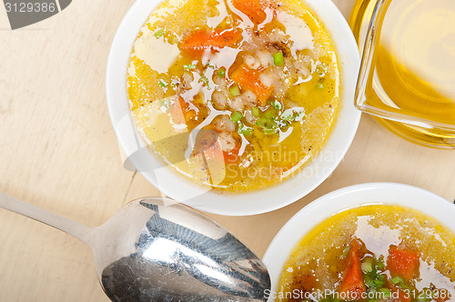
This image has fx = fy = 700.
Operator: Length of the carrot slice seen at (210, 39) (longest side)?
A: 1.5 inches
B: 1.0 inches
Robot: B
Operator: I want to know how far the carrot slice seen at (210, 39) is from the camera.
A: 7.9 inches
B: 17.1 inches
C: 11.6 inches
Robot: C
